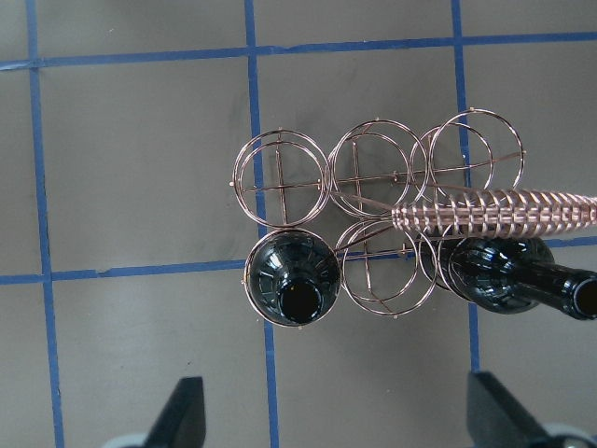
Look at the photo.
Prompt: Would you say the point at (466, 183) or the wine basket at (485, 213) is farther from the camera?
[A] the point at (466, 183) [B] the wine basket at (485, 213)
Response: [A] the point at (466, 183)

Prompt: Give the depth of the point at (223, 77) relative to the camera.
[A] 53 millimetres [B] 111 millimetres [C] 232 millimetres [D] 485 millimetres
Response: [D] 485 millimetres

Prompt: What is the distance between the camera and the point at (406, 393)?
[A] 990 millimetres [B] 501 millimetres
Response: [B] 501 millimetres

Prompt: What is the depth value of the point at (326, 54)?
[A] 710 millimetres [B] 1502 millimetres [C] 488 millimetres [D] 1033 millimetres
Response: [C] 488 millimetres

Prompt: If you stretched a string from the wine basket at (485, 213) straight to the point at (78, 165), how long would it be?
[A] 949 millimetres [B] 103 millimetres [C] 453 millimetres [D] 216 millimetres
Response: [C] 453 millimetres

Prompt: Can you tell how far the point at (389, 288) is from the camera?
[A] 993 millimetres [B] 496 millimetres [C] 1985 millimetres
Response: [B] 496 millimetres

